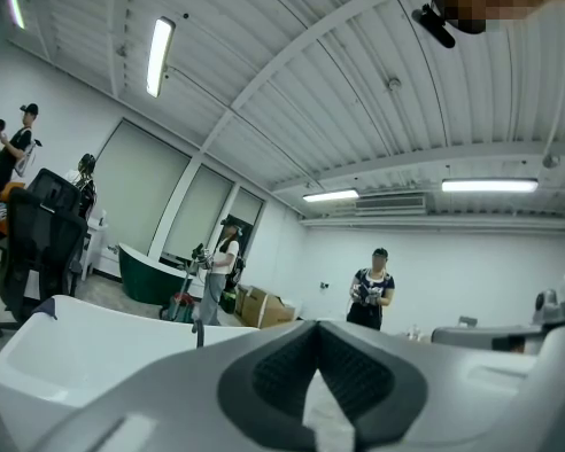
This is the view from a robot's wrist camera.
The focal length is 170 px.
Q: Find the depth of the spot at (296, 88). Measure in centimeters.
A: roughly 156.4 cm
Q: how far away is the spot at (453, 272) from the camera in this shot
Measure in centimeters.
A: roughly 192.5 cm
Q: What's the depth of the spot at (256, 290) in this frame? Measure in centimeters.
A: roughly 288.8 cm
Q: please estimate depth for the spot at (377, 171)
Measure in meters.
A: roughly 2.012 m
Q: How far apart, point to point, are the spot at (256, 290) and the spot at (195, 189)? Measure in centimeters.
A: roughly 222.9 cm
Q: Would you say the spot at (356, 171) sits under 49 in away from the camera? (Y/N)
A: N
